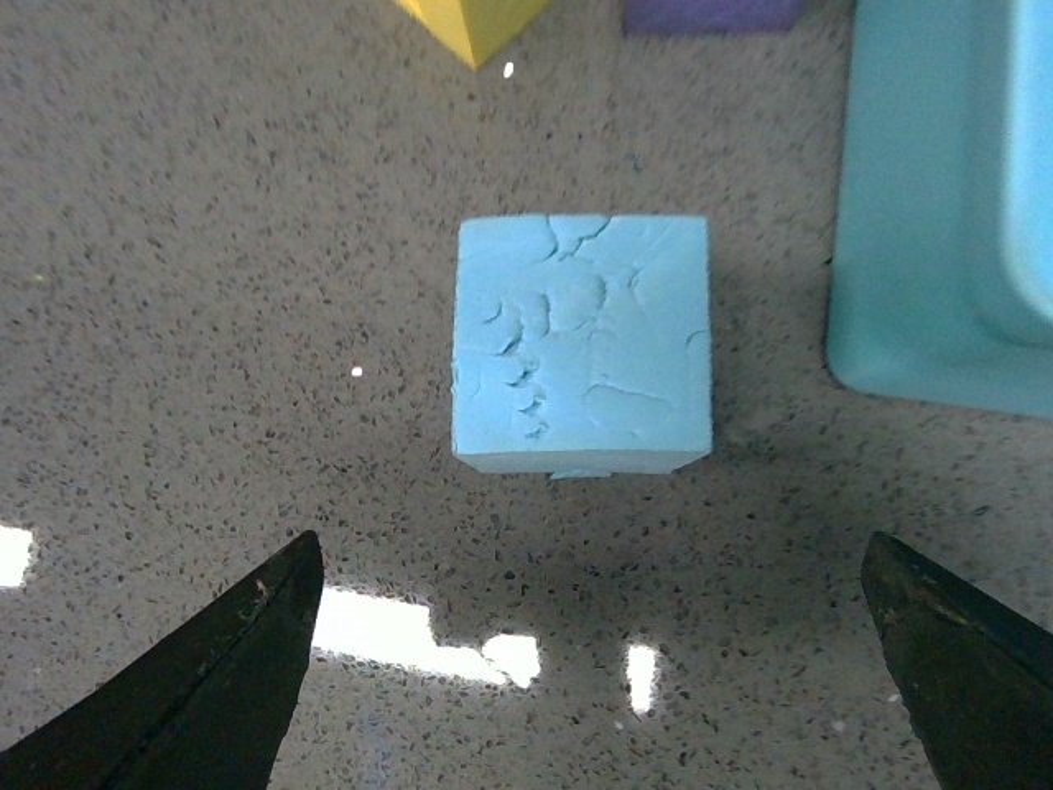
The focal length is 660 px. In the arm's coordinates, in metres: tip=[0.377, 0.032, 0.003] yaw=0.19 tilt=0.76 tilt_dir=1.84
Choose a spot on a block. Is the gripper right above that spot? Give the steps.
Block: at (584, 341)
Going straight down, the gripper lands at: (576, 553)
Offset right in the image ≈ 0.002 m
Offset up in the image ≈ 0.046 m
Image right, in the arm's axes = (cos(yaw), sin(yaw)) = (cos(0.19), sin(0.19)) = (0.982, 0.189)
Image up, in the arm's axes = (-sin(yaw), cos(yaw)) = (-0.189, 0.982)
Move = offset right × image right + offset up × image up = 0.002 × (0.982, 0.189) + 0.046 × (-0.189, 0.982) = (-0.007, 0.046) m
New position = tip + move = (0.377, 0.032) + (-0.007, 0.046) = (0.370, 0.078) m
Length of the move = √((-0.007)² + 0.046²) = 0.047 m
Lined up (within 0.02 m)? 0.047 ≥ 0.02, so no
